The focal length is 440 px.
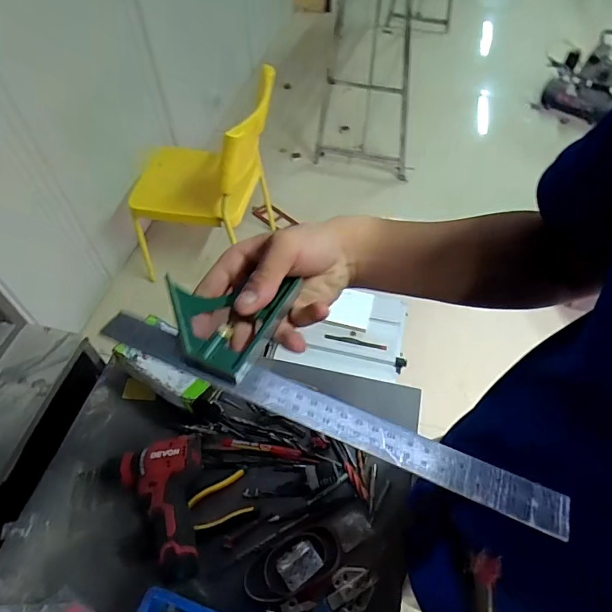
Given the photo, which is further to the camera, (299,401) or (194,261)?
(194,261)

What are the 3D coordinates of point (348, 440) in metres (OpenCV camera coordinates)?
(0.026, 0.080, 0.263)

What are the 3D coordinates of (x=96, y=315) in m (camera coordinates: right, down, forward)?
(-0.871, 0.041, 1.829)

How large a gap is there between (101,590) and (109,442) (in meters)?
0.217

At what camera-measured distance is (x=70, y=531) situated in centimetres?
64.8

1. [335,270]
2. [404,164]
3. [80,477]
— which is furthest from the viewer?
[404,164]

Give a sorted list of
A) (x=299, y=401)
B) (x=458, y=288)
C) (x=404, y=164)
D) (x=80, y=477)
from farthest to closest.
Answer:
(x=404, y=164), (x=80, y=477), (x=458, y=288), (x=299, y=401)

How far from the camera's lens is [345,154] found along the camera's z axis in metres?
2.244

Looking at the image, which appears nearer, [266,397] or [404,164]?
[266,397]

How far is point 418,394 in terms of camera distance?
769mm

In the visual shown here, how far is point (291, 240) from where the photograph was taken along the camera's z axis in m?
0.316

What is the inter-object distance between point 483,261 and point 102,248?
5.424ft

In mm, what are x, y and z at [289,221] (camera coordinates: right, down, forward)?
(-77, -403, 2100)

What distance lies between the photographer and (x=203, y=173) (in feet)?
5.807

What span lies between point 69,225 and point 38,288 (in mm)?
283

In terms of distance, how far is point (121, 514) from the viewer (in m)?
0.663

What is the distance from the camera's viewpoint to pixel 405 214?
2552 mm

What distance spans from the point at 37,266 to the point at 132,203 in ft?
1.496

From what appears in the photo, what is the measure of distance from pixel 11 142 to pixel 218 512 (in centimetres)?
128.7

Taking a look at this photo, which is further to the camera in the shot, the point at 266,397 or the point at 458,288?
the point at 458,288

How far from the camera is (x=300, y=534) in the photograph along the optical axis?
24.73 inches

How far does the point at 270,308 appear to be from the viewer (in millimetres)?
323

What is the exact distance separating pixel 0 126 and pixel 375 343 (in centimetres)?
126.9
